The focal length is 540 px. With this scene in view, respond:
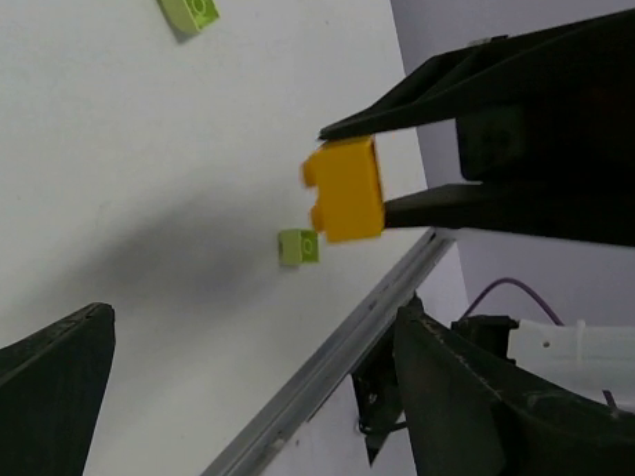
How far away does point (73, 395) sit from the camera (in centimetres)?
11.5

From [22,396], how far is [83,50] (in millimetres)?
291

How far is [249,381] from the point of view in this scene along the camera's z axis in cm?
44.2

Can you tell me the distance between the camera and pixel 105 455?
32.0cm

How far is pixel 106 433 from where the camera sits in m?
0.322

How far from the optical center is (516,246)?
857mm

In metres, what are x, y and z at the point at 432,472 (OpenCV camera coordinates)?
(0.024, 0.049, 0.112)

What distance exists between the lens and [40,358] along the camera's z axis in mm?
99

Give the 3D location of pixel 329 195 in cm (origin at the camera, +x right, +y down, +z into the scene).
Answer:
(0.4, -1.4, 18.4)

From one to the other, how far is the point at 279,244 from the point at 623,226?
0.325 m

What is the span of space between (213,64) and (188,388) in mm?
251

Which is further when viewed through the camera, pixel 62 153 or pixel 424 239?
pixel 424 239

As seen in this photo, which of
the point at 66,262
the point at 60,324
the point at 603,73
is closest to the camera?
the point at 60,324

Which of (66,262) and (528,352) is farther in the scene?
(528,352)

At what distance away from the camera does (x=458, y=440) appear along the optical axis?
0.097 m

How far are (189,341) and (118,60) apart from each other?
0.200 meters

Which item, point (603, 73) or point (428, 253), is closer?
point (603, 73)

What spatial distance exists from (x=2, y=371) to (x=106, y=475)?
27.2 centimetres

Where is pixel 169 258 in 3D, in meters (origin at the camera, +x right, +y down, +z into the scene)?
(-0.105, 0.015, 0.375)

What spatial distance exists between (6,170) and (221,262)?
0.179 metres

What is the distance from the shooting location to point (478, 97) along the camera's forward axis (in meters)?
0.201

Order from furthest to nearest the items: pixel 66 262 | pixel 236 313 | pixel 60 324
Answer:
pixel 236 313 > pixel 66 262 > pixel 60 324

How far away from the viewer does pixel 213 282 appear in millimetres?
413
